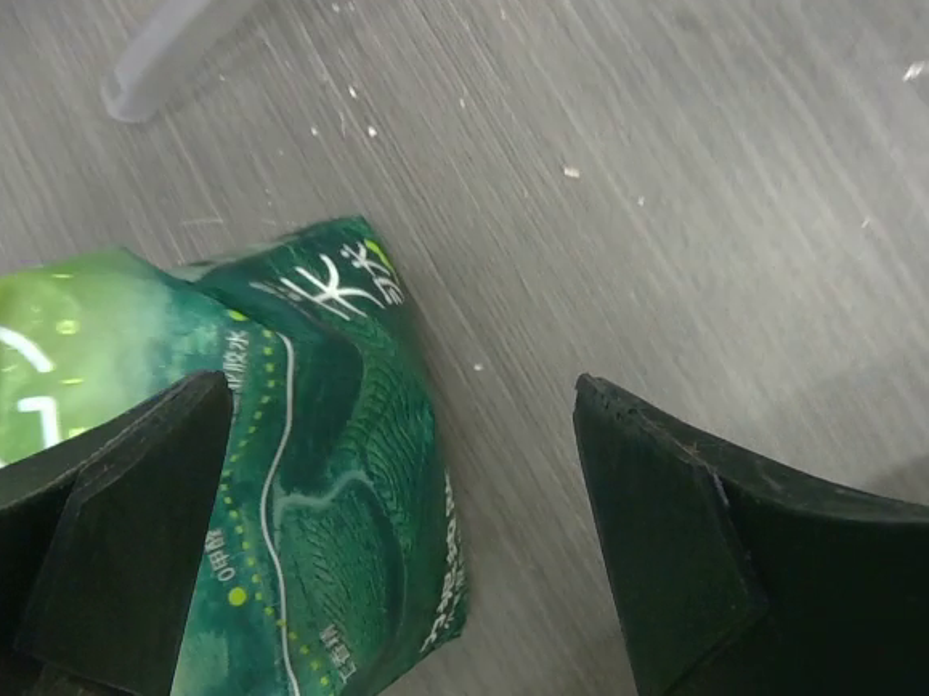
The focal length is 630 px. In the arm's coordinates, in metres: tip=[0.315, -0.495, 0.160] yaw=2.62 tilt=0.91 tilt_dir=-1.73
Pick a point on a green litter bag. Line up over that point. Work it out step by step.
Green litter bag: pixel (331, 584)
Spot straight below the gripper: (535, 342)
Offset right in the image: about -0.035 m
Offset up in the image: about -0.065 m
Image right, in the arm's axes = (cos(yaw), sin(yaw)) = (cos(2.62), sin(2.62)) = (-0.867, 0.498)
Image up, in the arm's axes = (-sin(yaw), cos(yaw)) = (-0.498, -0.867)
Move = offset right * image right + offset up * image up = -0.035 * (-0.867, 0.498) + (-0.065) * (-0.498, -0.867) = (0.063, 0.039) m
Target = tip + move = (0.315, -0.495) + (0.063, 0.039) = (0.378, -0.456) m
Distance to move = sqrt(0.063^2 + 0.039^2) = 0.074 m
Lined up to begin with (within 0.02 m)? 0.074 >= 0.02, so no
